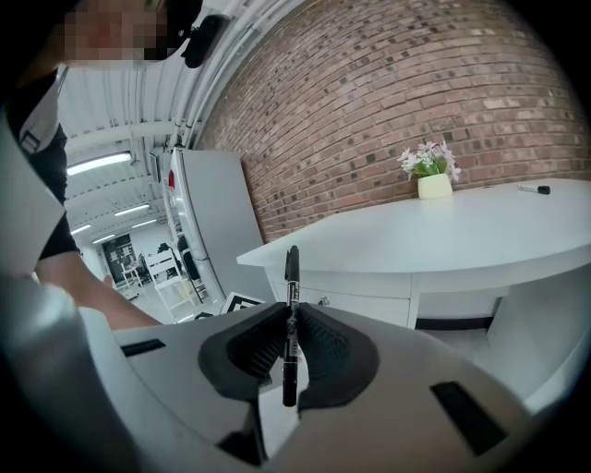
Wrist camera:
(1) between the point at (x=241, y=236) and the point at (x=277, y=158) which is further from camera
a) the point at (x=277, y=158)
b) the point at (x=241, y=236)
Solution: b
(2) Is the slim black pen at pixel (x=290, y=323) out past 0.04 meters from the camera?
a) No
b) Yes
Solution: b
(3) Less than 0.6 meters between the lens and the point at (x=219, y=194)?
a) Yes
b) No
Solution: b
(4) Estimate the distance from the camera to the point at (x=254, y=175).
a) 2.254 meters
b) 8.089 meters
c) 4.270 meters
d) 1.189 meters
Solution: d
